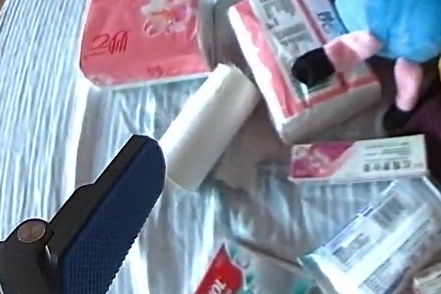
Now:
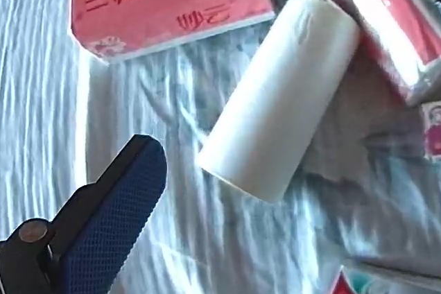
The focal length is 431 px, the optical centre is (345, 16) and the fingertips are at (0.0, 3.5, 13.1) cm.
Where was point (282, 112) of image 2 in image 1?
[200, 138]
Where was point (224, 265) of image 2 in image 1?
[155, 232]
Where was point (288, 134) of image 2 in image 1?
[202, 152]
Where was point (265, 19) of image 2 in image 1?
[204, 75]
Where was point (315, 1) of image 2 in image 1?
[230, 70]
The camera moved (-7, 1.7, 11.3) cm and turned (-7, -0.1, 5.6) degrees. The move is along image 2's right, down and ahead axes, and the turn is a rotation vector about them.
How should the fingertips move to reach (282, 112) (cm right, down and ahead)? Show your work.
In image 1: (200, 138)
Lens distortion: too large to triangulate
Depth by eye ≈ 19.3 cm
Right of the camera = (x - centre x) · depth / focal length = (282 - 345) · 19.3 / 431 = -2.8 cm
Down from the camera = (y - centre y) · depth / focal length = (112 - 16) · 19.3 / 431 = 4.3 cm
From the fingertips = (right, down, depth) - fingertips = (-2.8, 4.3, 19.3) - (0.0, 3.5, 13.1) = (-2.8, 0.8, 6.2) cm
Between the fingers? no
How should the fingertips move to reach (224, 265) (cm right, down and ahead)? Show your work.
In image 1: (155, 232)
Lens distortion: too large to triangulate
Depth by eye ≈ 19.0 cm
Right of the camera ≈ -6.3 cm
Down from the camera ≈ 12.9 cm
From the fingertips = (right, down, depth) - fingertips = (-6.3, 12.9, 19.0) - (0.0, 3.5, 13.1) = (-6.3, 9.4, 5.9) cm
Between the fingers? no
